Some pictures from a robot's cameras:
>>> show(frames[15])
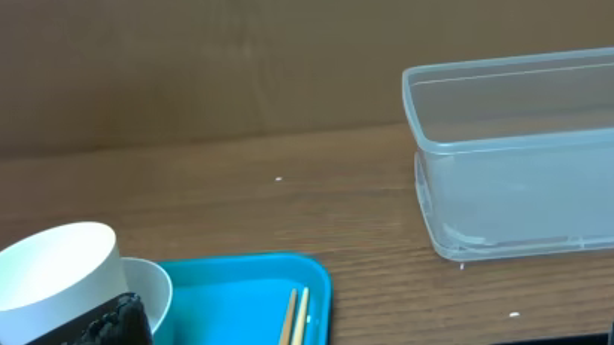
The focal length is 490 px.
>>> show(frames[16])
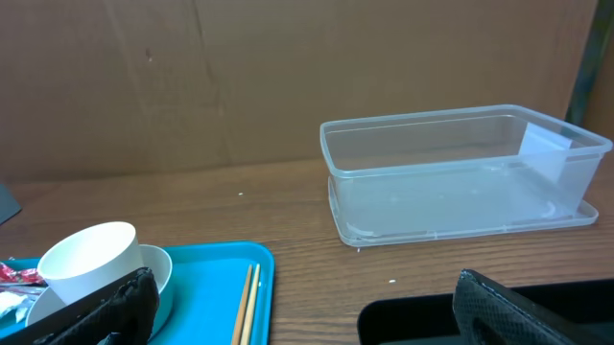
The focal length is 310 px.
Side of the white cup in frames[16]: left.
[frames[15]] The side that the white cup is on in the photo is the left.
